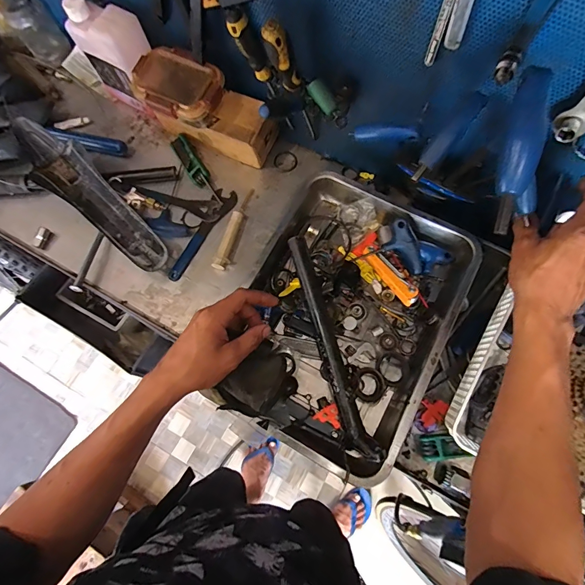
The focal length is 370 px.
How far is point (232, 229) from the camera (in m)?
0.636
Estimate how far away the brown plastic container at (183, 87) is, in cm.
61.1
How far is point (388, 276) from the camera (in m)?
0.541
